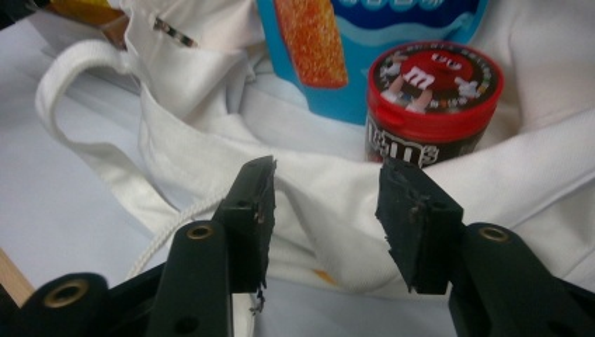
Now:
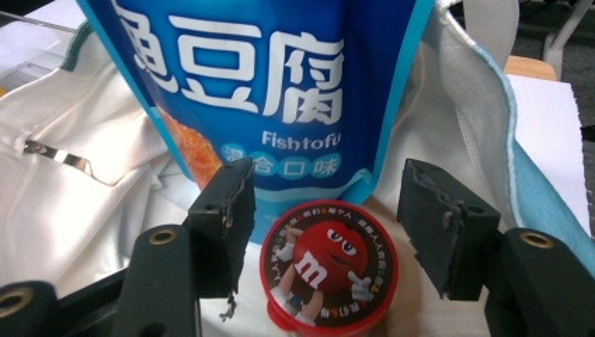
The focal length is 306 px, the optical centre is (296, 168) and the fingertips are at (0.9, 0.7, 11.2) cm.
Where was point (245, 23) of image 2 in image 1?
out of view
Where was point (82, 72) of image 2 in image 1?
out of view
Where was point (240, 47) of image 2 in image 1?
out of view
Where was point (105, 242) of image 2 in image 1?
[217, 101]
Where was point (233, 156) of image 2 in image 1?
out of view
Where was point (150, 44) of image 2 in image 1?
out of view
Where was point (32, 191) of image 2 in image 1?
[158, 61]
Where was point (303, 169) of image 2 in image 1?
out of view
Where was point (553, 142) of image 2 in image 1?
out of view
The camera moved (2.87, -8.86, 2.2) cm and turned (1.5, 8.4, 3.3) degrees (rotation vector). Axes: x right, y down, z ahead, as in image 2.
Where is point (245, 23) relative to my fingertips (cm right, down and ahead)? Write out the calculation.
Match in image 1: out of view, so can't triangulate
Depth ≈ 11.3 cm
Right of the camera = (x − centre x) × depth / focal length = (245 − 296) × 11.3 / 306 = -1.9 cm
Down from the camera = (y − centre y) × depth / focal length = (23 − 168) × 11.3 / 306 = -5.4 cm
From the fingertips = (right, down, depth) − fingertips = (-1.9, -5.4, 11.3) − (0.9, 0.7, 11.2) = (-2.8, -6.1, 0.1) cm
Is that point where the fingertips would close? no
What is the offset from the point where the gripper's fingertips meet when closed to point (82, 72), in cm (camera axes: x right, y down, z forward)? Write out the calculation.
Match in image 1: out of view, so can't triangulate
Depth ≈ 19.2 cm
Right of the camera ≈ -13.6 cm
Down from the camera ≈ -6.1 cm
From the fingertips = (right, down, depth) − fingertips = (-13.6, -6.1, 19.2) − (0.9, 0.7, 11.2) = (-14.5, -6.8, 8.0) cm
Is that point where the fingertips would close? no
